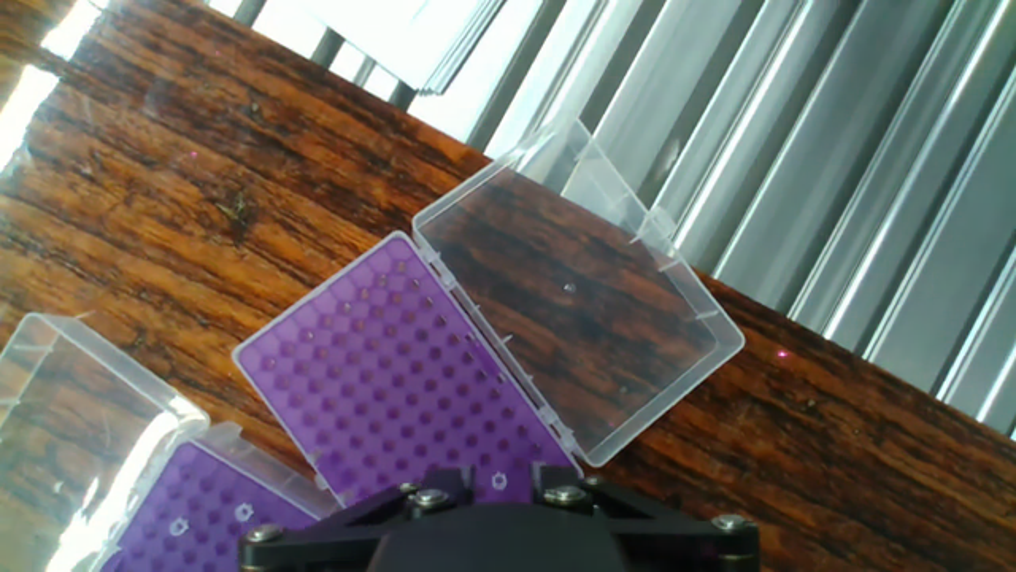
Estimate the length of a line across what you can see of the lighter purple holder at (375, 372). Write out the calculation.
True size ≈ 8.1 cm
Opposite edges: (318, 471), (488, 345)
Size in the image = sqrt((488 - 318)^2 + (471 - 345)^2) = 212 px
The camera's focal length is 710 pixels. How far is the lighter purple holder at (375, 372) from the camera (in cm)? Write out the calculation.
Depth = focal length * true size / size in the image = 710 * 8.1 / 212 = 27.1 cm
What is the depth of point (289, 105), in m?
0.33
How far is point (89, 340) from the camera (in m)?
0.32
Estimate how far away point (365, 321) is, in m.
0.28
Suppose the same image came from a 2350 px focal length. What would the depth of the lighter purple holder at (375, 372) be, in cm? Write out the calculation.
Depth = focal length * true size / size in the image = 2350 * 8.1 / 212 = 89.8 cm
